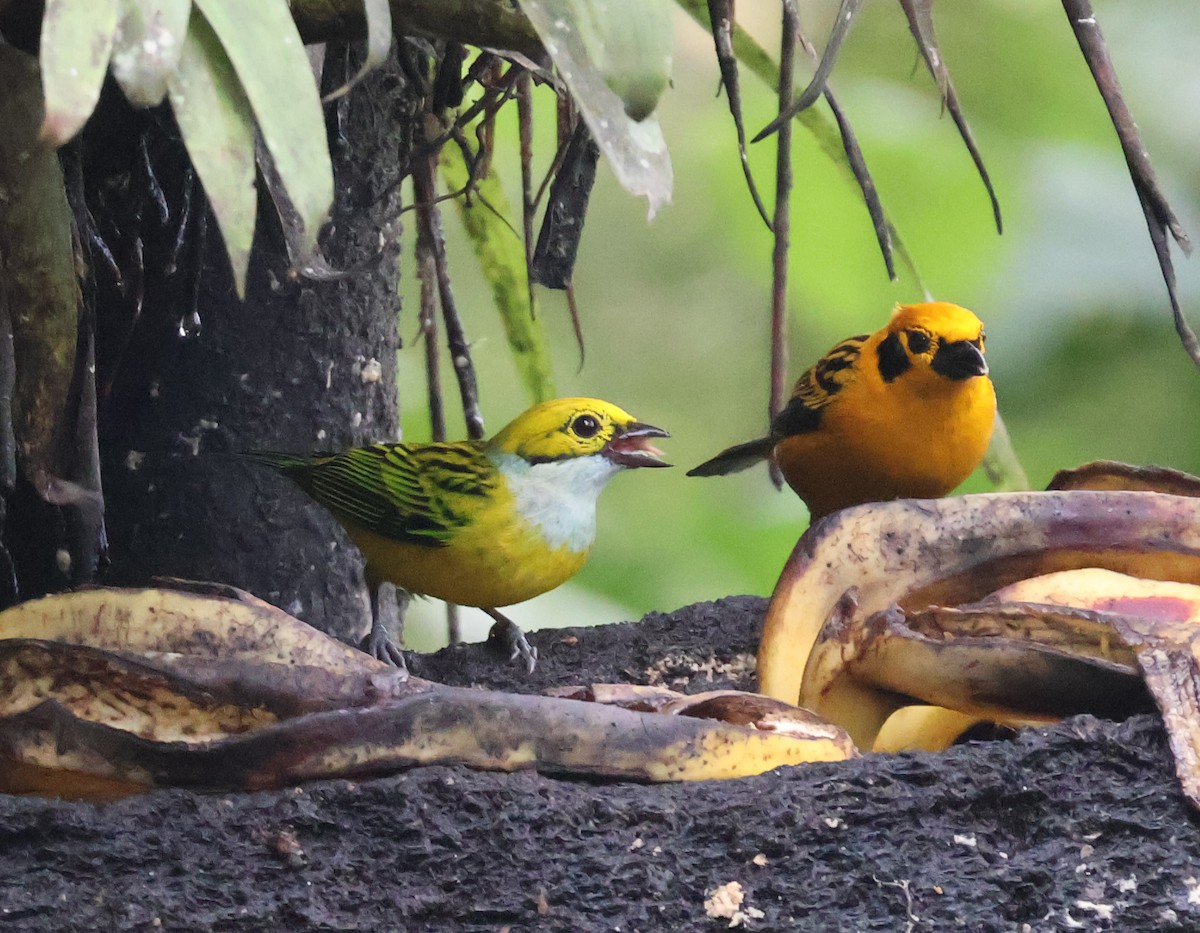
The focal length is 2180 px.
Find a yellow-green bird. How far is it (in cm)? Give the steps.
Pixel: (479, 506)
Edges: (349, 535), (666, 463)
Apparent span = √((666 − 349)² + (535 − 463)²) = 325 px
Actual span ≈ 7.4 cm
Depth = focal length × actual span / apparent span = 2180 × 7.4 / 325 = 49.6 cm
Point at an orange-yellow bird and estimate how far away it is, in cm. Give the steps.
Pixel: (882, 414)
Edges: (688, 474), (985, 361)
Apparent span = √((985 − 688)² + (474 − 361)²) = 318 px
Actual span ≈ 8.2 cm
Depth = focal length × actual span / apparent span = 2180 × 8.2 / 318 = 56.2 cm
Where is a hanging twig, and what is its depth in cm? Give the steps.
Pixel: (446, 295)
Edges: (420, 163), (478, 439)
Apparent span = √((478 − 420)² + (439 − 163)²) = 282 px
Actual span ≈ 6.3 cm
Depth = focal length × actual span / apparent span = 2180 × 6.3 / 282 = 48.7 cm
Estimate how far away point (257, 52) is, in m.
0.312
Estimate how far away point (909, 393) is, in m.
0.557
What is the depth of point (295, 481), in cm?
45.4
